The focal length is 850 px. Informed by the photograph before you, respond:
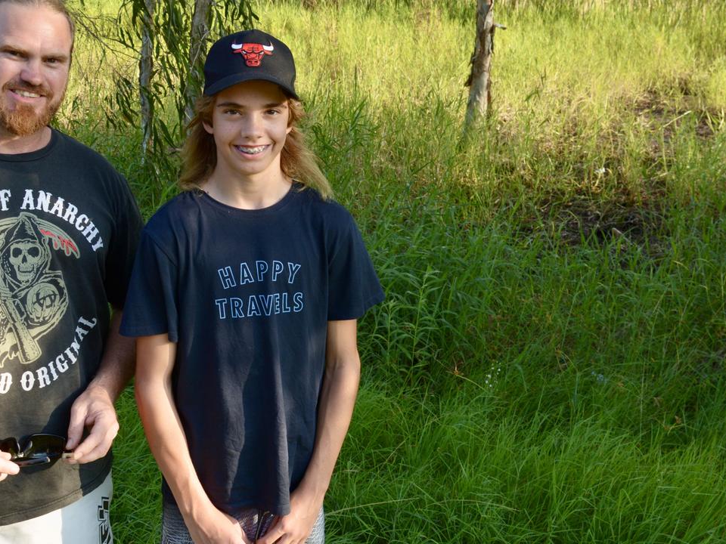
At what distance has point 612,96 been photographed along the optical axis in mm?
6925

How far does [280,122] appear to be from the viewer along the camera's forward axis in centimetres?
198

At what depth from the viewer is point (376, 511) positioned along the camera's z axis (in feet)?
10.3

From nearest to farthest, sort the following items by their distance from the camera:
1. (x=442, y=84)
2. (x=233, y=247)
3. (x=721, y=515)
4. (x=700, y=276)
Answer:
(x=233, y=247)
(x=721, y=515)
(x=700, y=276)
(x=442, y=84)

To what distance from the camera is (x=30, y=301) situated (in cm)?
193

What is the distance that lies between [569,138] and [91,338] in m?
4.91

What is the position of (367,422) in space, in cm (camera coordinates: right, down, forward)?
(2, 62, 350)

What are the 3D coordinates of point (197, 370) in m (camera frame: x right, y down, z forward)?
(-0.38, 0.22, 1.93)

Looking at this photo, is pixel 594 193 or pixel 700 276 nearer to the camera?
pixel 700 276

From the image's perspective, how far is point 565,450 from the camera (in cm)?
340

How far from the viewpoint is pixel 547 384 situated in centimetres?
383

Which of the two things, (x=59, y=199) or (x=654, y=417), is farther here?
(x=654, y=417)

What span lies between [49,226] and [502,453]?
1990 mm

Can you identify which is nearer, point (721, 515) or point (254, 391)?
point (254, 391)

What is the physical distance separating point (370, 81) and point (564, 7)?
383cm

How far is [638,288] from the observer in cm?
450

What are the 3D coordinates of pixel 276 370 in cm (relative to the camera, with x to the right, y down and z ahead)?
(-20, 22, 193)

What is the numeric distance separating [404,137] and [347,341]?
381 cm

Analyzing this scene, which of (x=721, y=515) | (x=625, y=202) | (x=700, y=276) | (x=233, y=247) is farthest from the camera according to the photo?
(x=625, y=202)

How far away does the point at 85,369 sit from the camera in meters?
2.01

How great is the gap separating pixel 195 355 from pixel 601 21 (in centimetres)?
822

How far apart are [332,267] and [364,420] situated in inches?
64.5

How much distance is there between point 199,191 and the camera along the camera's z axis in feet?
6.50
